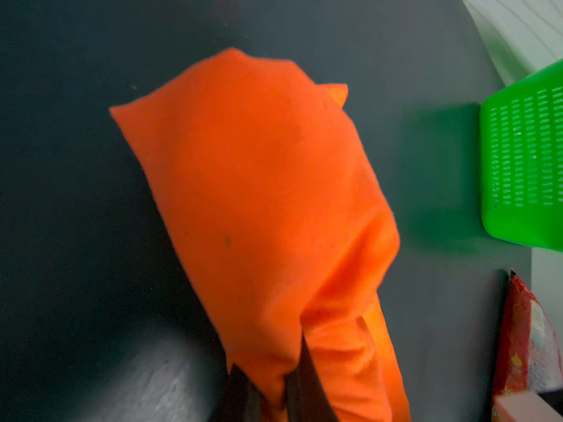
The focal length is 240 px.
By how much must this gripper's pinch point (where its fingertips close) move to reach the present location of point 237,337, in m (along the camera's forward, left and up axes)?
(-0.025, 0.011, 0.013)

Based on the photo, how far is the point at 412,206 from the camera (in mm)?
231

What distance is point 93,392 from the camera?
0.299ft

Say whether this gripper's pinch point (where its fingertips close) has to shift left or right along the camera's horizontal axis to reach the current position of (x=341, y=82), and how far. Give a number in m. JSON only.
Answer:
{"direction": "right", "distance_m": 0.047}

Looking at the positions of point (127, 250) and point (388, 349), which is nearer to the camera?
point (127, 250)

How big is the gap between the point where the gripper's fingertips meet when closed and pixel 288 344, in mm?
29

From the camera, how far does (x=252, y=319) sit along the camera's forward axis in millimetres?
71

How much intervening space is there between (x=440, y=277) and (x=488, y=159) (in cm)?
19.1

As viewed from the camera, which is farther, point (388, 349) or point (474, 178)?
point (474, 178)

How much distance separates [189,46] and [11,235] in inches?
4.05

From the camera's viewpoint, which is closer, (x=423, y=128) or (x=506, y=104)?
(x=423, y=128)

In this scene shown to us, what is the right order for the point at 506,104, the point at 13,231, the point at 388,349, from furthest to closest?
the point at 506,104 → the point at 388,349 → the point at 13,231

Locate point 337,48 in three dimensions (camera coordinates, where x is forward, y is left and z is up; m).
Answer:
(0.175, -0.042, 0.114)

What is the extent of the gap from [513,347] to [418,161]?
1.006ft

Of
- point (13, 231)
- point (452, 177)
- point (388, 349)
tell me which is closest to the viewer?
point (13, 231)

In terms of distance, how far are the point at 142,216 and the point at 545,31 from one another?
0.623 meters

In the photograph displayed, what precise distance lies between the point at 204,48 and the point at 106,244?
0.099 meters

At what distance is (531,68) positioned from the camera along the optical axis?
0.431m

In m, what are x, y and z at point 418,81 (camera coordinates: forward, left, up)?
(0.247, -0.142, 0.126)

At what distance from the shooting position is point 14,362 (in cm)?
7.9

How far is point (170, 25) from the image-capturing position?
0.359 feet

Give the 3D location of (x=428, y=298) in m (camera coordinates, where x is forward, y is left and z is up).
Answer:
(0.242, -0.147, -0.082)

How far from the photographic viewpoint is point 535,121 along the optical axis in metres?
0.292

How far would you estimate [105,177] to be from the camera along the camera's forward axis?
0.094m

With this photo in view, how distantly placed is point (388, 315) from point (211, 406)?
0.151 metres

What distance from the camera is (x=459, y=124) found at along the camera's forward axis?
12.17 inches

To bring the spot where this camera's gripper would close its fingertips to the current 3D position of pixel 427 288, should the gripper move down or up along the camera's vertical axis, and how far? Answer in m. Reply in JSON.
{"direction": "down", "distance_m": 0.024}
